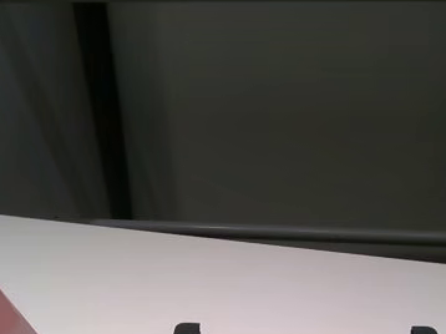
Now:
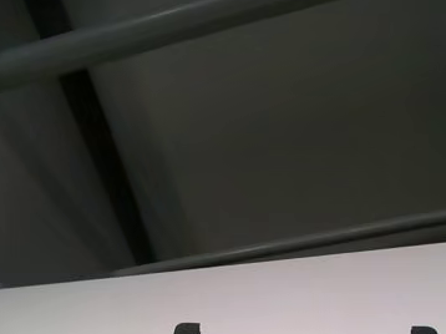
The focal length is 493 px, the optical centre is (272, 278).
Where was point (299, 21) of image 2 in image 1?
[335, 9]
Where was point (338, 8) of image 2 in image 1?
[376, 5]
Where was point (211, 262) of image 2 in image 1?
[196, 230]
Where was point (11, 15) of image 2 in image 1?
out of view
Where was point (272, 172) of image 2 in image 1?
[272, 154]
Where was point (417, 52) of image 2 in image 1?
[442, 70]
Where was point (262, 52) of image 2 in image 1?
[291, 31]
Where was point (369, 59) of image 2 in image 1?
[394, 64]
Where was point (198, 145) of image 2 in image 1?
[205, 109]
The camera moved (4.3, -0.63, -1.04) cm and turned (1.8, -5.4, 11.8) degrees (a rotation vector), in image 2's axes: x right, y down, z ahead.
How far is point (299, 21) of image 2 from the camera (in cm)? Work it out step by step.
Same point in image 1: (335, 9)
Lens distortion: small
Corrected for the turn = (335, 9) rotated by (-1.8, 5.4, -11.8) degrees = (326, 14)
Parallax in x = 326 − 299 = 27 px
Pixels from centre = 326 − 272 = 54 px
Depth = (focal length × move right − pixels from centre × move ahead) ÷ parallax = (493 × 4.3 − 54 × (-1.04)) ÷ 27 = (2119.9 − (-56.16)) ÷ 27 = 2176.06 ÷ 27 = 80.6 cm
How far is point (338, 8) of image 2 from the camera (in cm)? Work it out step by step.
Same point in image 1: (376, 5)
Lens distortion: small
Corrected for the turn = (376, 5) rotated by (-1.8, 5.4, -11.8) degrees = (366, 0)
Parallax in x = 366 − 338 = 28 px
Pixels from centre = 366 − 272 = 94 px
Depth = (focal length × move right − pixels from centre × move ahead) ÷ parallax = (493 × 4.3 − 94 × (-1.04)) ÷ 28 = (2119.9 − (-97.76)) ÷ 28 = 2217.66 ÷ 28 = 79.2 cm
